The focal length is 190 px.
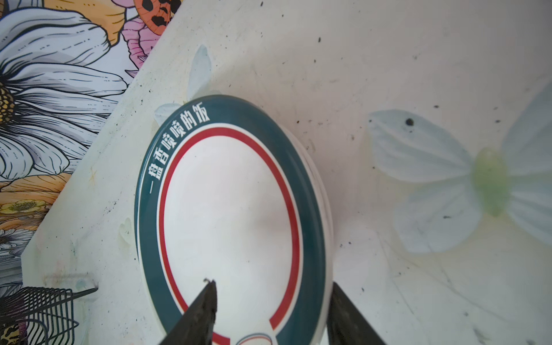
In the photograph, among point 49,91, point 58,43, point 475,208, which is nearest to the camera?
point 475,208

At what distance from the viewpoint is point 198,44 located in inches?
8.16

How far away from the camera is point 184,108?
0.153m

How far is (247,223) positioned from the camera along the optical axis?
0.143m

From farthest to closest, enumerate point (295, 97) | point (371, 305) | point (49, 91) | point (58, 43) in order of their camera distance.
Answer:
1. point (49, 91)
2. point (58, 43)
3. point (295, 97)
4. point (371, 305)

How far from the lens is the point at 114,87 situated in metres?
0.284

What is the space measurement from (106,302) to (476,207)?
0.441 meters

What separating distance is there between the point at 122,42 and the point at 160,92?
79mm

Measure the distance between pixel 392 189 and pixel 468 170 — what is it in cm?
3.5

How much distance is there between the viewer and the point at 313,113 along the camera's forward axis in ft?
0.470

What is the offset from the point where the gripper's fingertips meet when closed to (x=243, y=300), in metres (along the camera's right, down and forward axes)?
(-0.018, 0.028, 0.044)

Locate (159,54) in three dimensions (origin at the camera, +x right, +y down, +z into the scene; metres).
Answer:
(-0.138, -0.150, 0.241)

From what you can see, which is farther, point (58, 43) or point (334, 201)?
point (58, 43)

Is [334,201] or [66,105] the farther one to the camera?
[66,105]

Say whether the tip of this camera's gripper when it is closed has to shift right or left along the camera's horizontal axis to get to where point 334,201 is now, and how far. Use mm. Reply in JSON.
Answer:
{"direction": "right", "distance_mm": 46}

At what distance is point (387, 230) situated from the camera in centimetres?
11.9

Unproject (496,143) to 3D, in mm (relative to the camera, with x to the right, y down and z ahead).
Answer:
(114, -19, 97)

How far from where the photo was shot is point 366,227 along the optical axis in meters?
0.125

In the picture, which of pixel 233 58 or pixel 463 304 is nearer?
pixel 463 304

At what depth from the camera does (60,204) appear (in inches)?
15.92

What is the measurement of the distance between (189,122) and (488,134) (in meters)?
0.185

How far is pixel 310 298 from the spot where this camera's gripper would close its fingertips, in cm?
2.2

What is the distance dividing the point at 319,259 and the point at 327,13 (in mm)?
158

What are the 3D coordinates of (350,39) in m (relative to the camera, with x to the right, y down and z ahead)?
(0.055, -0.092, 0.132)

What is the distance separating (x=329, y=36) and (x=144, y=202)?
20.3 centimetres

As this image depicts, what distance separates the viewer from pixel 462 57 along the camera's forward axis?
0.104 metres

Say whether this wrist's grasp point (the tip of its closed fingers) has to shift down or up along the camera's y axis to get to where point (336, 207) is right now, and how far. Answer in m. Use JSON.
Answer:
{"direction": "up", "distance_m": 0.034}
